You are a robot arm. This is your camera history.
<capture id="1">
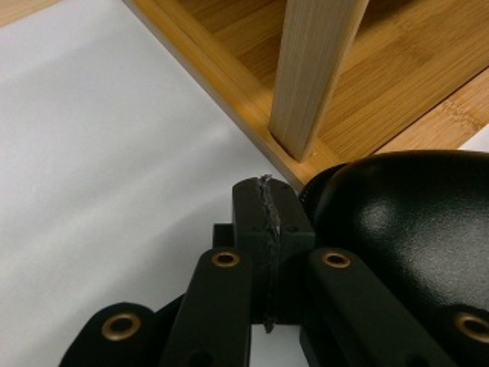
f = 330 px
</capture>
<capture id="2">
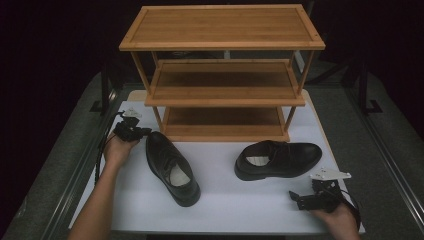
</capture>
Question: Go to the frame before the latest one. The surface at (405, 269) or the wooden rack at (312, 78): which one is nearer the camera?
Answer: surface at (405, 269)

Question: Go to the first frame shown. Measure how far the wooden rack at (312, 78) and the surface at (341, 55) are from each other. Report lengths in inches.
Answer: 0.6

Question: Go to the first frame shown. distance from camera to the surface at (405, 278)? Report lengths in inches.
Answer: 3.1

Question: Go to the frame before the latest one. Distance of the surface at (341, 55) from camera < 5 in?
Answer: Yep.

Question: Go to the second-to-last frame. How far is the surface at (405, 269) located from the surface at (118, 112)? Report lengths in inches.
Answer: 5.4

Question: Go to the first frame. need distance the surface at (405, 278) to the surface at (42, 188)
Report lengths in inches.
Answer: 5.6

